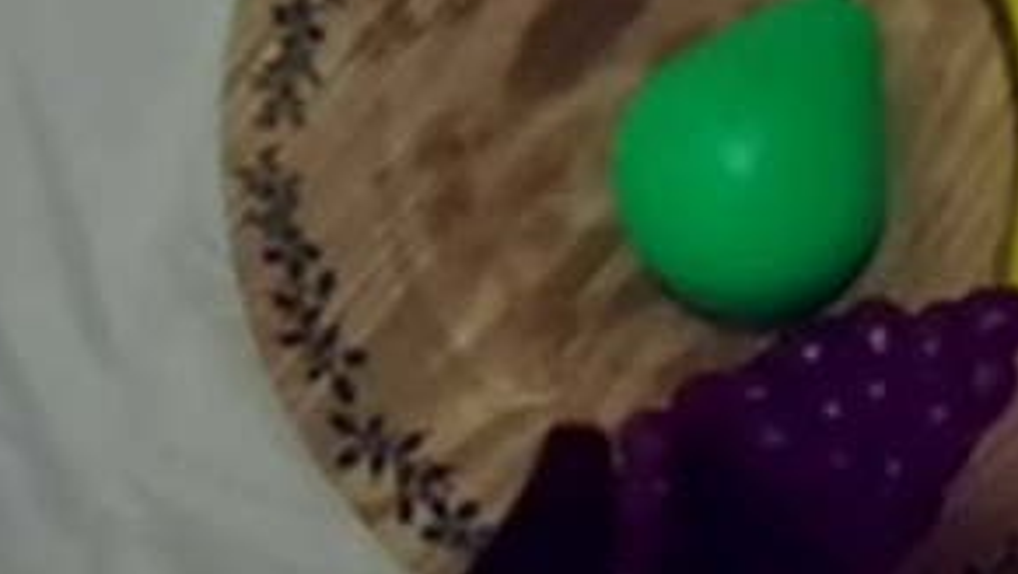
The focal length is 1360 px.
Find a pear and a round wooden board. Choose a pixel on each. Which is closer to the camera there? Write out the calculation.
Pear: pixel (746, 141), depth ~ 31.7 cm
Round wooden board: pixel (470, 323), depth ~ 39.8 cm
Comparison: 31.7 < 39.8
Closer to the camera: pear
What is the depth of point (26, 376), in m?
0.459
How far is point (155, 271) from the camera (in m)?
0.442
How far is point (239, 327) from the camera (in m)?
0.430
